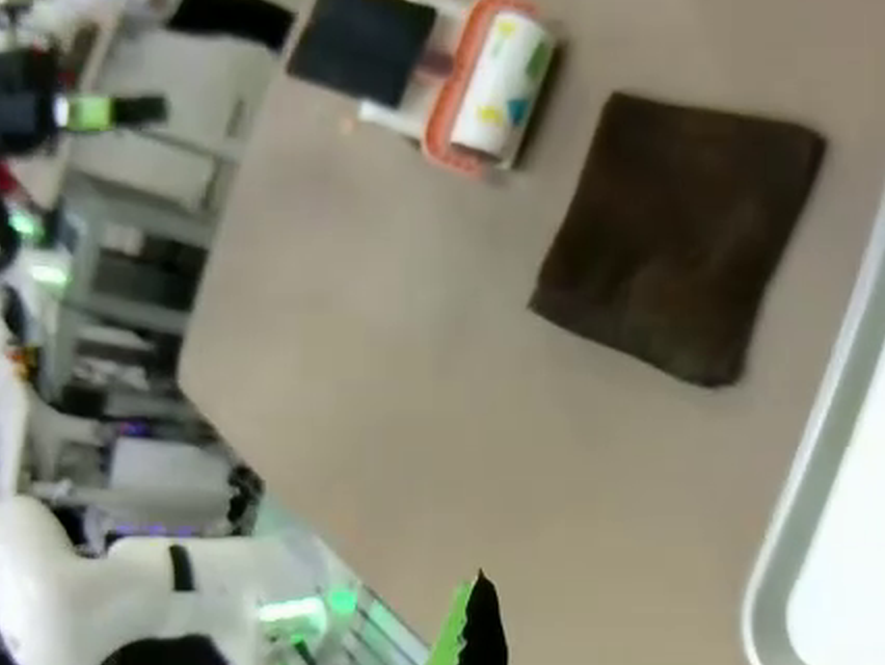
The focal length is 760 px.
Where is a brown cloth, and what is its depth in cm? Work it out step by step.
Location: (692, 196)
Edge pixels: (629, 352), (719, 113)
Size in pixels = √((719 − 629)² + (352 − 113)²) = 255 px
Real size ≈ 15.4 cm
Distance = focal length × real size ÷ size in pixels = 760 × 15.4 ÷ 255 = 45.9 cm
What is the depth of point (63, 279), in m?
1.775
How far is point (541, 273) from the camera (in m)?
0.487
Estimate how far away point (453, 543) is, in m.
0.525
